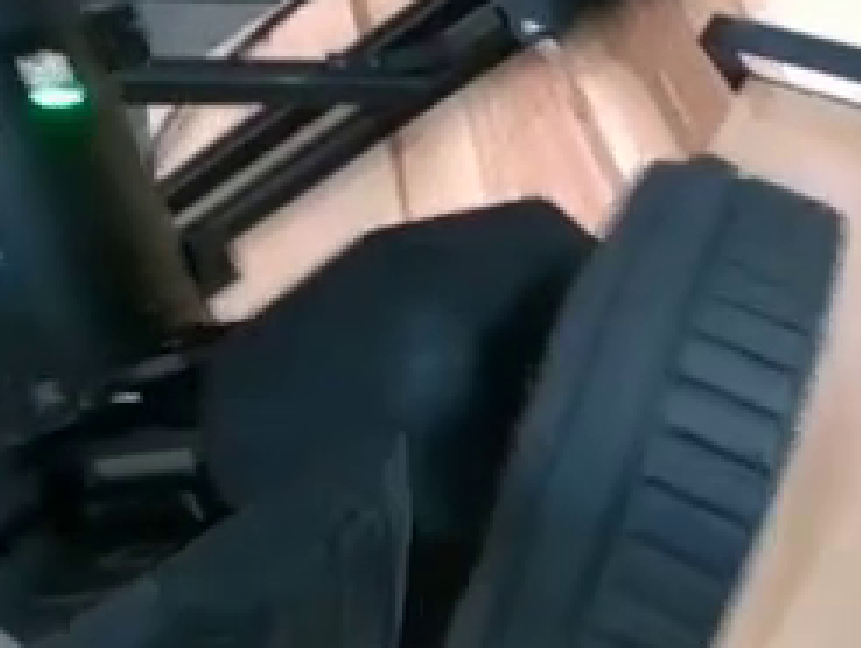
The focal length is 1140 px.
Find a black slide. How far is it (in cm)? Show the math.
Pixel: (684, 348)
Opposite edges: (496, 517), (725, 606)
Span in the image = √((725 − 496)² + (606 − 517)²) = 246 px
Actual span ≈ 2.5 cm
Distance = focal length × actual span / span in the image = 1140 × 2.5 / 246 = 11.6 cm
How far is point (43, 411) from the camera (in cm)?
16.4
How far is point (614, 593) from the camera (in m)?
0.117
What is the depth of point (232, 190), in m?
0.742
